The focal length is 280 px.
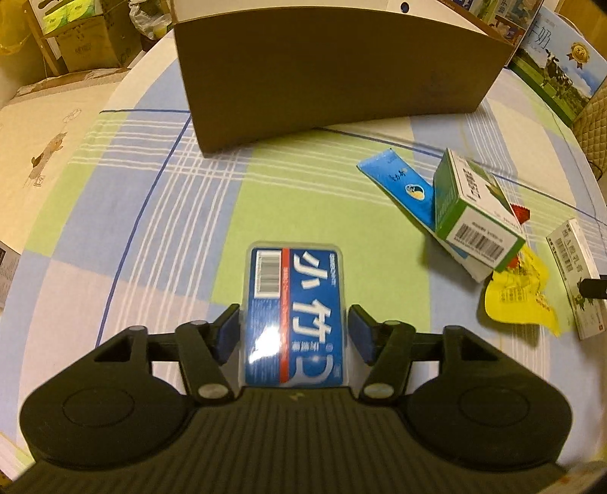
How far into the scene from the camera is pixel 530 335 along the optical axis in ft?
0.560

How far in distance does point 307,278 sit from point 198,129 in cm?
13.8

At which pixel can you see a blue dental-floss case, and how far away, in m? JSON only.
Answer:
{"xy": [296, 304], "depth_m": 0.134}

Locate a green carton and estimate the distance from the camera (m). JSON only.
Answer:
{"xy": [474, 212], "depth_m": 0.137}

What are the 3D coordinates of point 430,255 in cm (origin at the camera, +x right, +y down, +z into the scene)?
(10.0, 1.1, 19.7)

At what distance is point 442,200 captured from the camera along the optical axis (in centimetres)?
17.3

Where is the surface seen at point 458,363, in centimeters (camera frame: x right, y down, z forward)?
(4.6, 3.5, 6.5)

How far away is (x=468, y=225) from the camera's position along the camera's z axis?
14.2 centimetres

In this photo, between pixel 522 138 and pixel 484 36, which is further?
pixel 522 138

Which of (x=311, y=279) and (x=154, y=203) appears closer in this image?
(x=311, y=279)

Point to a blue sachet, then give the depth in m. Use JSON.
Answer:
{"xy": [398, 182], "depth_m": 0.221}

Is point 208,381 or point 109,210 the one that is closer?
point 208,381

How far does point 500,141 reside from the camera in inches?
10.76

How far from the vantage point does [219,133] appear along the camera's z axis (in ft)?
0.669

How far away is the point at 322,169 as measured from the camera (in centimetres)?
22.2

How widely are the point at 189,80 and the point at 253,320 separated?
148 millimetres

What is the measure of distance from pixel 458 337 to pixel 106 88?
1038 mm

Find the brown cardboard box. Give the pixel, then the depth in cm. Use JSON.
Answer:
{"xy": [334, 68], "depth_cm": 18.0}

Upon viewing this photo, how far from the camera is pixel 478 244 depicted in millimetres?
145

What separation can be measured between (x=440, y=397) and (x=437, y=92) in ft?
0.938

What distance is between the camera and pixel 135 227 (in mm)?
186
